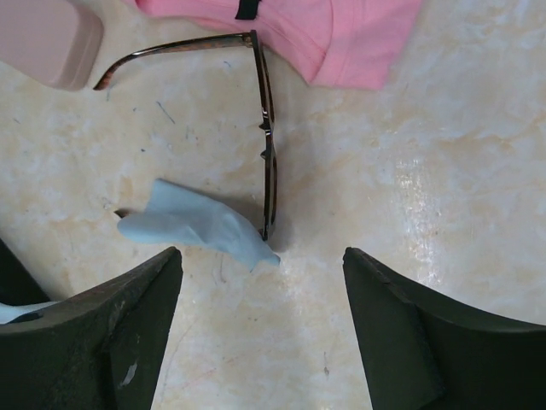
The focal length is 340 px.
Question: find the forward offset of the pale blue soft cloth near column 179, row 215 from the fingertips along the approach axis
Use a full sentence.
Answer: The approach depth from the fingertips to the pale blue soft cloth near column 179, row 215 is about 0.092 m.

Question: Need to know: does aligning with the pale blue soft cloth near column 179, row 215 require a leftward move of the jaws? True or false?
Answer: True

